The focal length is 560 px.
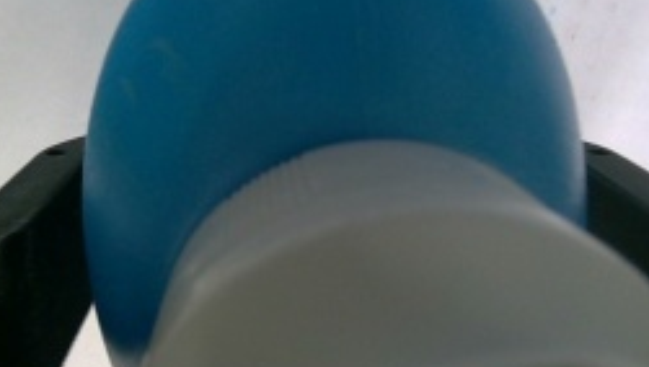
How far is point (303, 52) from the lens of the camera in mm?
77

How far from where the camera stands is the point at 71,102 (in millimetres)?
201

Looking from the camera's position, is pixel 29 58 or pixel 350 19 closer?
pixel 350 19

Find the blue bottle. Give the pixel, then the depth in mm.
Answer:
(327, 58), 77 mm

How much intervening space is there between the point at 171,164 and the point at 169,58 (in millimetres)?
15

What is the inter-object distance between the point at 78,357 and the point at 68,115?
0.350 feet

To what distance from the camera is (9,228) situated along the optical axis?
0.072 m

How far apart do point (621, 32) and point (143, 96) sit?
8.06 inches

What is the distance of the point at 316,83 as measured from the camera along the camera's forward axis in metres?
0.077

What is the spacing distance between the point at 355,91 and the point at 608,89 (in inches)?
7.35

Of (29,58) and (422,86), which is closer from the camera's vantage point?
(422,86)

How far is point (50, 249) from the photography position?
8.0 centimetres

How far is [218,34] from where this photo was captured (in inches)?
3.03

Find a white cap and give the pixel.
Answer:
(417, 316)

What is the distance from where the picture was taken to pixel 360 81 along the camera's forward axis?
7.8 cm

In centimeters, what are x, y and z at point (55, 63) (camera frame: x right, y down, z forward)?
(-9.9, -4.4, 19.6)

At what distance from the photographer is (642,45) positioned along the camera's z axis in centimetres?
22.5

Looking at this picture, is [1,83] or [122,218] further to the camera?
[1,83]

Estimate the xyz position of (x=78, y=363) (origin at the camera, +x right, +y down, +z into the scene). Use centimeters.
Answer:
(-10.6, 7.7, 23.8)
